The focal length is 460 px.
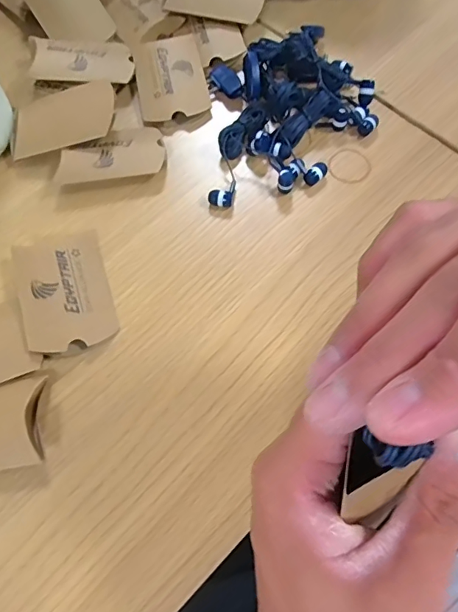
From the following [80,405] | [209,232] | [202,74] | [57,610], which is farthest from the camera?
[202,74]

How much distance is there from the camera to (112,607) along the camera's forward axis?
25.1cm

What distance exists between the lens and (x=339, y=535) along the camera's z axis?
14.8 centimetres

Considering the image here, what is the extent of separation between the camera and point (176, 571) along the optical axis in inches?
10.09

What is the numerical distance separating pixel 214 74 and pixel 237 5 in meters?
0.073

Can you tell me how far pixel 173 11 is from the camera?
1.348 ft

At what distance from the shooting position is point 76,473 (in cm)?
28.0

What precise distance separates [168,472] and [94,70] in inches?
12.88

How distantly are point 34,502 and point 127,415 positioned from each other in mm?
72

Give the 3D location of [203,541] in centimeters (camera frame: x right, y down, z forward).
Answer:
(-1.4, 13.3, 26.1)

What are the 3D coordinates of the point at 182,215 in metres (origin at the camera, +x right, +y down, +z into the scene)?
(-0.035, -0.068, 0.348)

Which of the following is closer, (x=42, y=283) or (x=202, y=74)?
(x=42, y=283)

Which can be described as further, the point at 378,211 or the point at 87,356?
the point at 378,211

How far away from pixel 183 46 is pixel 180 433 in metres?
0.326

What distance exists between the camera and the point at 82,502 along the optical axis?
27.4 cm

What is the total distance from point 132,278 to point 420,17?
36.1 cm

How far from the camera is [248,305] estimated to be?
0.316m

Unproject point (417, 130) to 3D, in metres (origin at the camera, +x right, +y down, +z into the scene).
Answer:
(0.153, -0.142, 0.373)

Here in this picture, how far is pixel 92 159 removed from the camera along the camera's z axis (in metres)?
0.353

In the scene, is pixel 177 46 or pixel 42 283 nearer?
pixel 42 283

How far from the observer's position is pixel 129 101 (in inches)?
15.64

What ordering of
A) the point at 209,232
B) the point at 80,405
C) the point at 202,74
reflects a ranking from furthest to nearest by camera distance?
the point at 202,74
the point at 209,232
the point at 80,405

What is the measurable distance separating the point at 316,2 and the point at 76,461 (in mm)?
445
